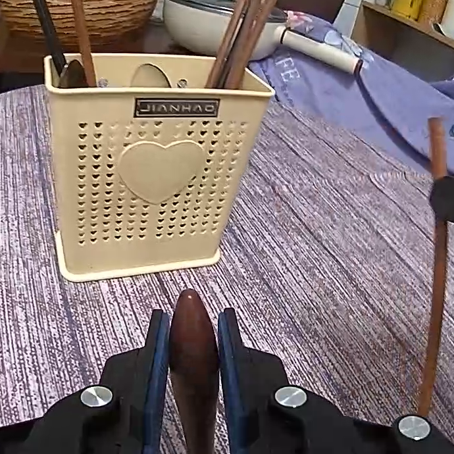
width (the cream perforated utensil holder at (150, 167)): 0.130 m
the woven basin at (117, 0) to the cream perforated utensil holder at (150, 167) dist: 0.628 m
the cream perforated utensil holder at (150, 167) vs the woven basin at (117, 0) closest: The cream perforated utensil holder
